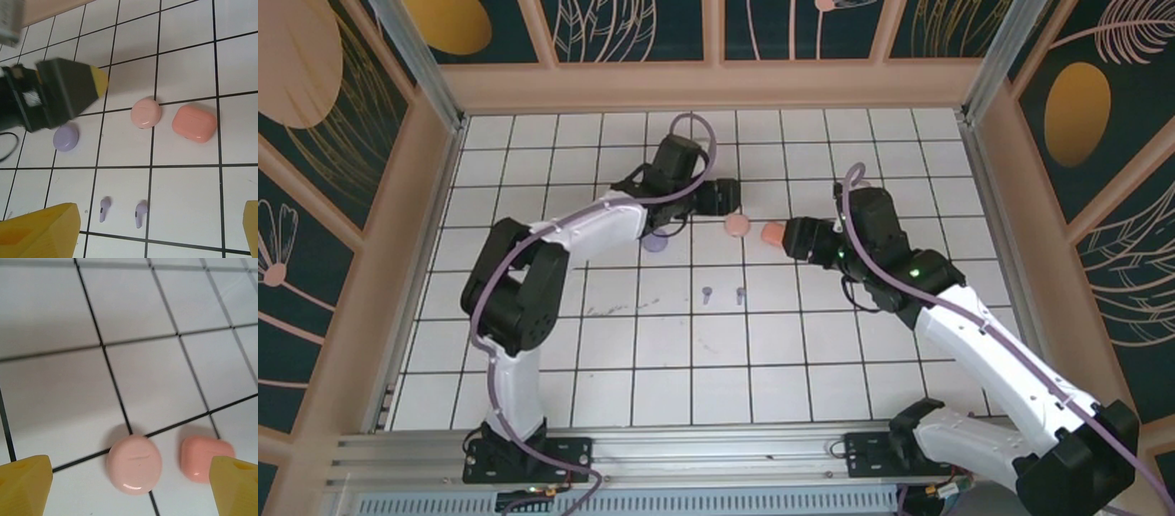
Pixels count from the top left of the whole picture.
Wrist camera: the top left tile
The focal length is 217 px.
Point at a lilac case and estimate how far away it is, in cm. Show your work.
Location: (66, 137)
Edge pixels: (55, 148), (75, 128)
Size in the image = sqrt((75 - 55)^2 + (148 - 128)^2) = 28 px
Actual size: about 4.9 cm
Distance from the camera = focal length * actual size / size in the image = 217 * 4.9 / 28 = 38.0 cm
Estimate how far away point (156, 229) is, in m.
0.289
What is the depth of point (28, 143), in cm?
44.4
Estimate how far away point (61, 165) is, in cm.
39.0
